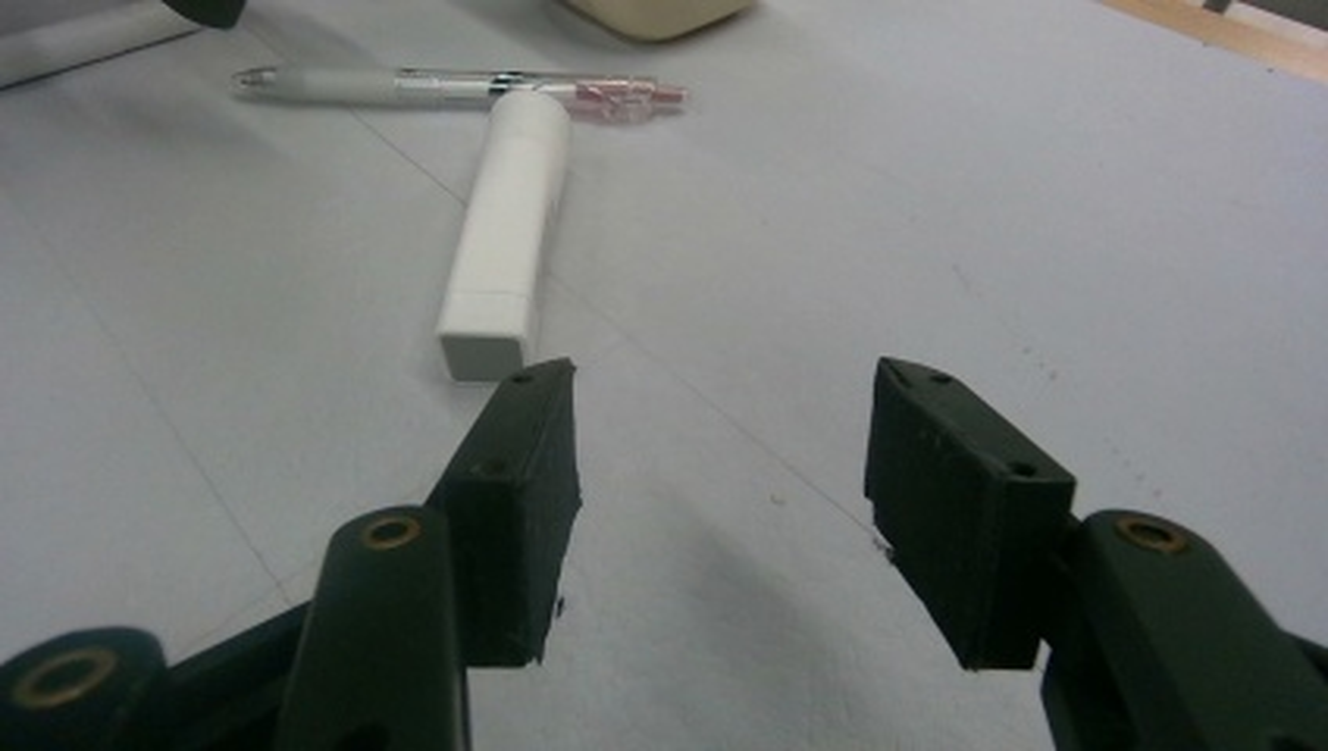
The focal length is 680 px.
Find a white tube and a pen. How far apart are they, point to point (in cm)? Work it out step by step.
White tube: at (487, 320), depth ≈ 14.5 cm
Pen: at (615, 98), depth ≈ 23.0 cm
Offset in the image plane ≈ 8.5 cm
Depth offset = 23.0 − 14.5 = 8.5 cm
Total distance = √(offset in the image plane² + depth offset²) = √(8.5² + 8.5²) = 12.0 cm
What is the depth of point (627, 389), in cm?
16.1
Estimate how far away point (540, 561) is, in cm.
7.6
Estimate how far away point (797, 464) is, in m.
0.15
